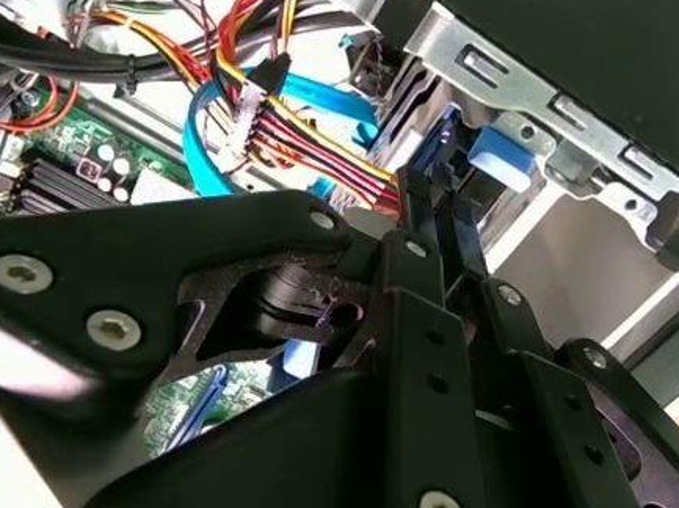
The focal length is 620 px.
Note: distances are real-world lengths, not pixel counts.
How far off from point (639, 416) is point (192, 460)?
0.255 ft

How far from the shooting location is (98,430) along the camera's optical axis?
0.072 m

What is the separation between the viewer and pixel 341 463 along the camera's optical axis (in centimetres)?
7.5

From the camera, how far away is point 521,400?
9.7cm

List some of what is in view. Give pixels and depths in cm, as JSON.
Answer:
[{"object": "motherboard", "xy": [69, 173], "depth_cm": 33.1}]

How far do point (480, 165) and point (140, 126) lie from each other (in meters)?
0.223

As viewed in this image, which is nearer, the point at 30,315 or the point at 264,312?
the point at 30,315

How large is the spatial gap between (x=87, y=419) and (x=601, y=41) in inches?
4.74

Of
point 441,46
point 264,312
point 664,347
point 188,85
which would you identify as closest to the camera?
point 264,312

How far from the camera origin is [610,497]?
0.076 meters

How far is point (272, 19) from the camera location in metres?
0.235

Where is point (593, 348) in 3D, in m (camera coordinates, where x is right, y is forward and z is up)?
(0.051, 0.120, -0.019)

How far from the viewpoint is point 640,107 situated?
0.134 meters

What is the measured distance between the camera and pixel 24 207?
13.45 inches

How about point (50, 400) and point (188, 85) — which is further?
point (188, 85)

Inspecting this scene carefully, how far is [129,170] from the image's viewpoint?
1.069ft

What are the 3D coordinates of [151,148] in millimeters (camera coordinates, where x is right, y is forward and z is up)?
(-97, 329, 55)

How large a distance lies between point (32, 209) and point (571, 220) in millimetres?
277
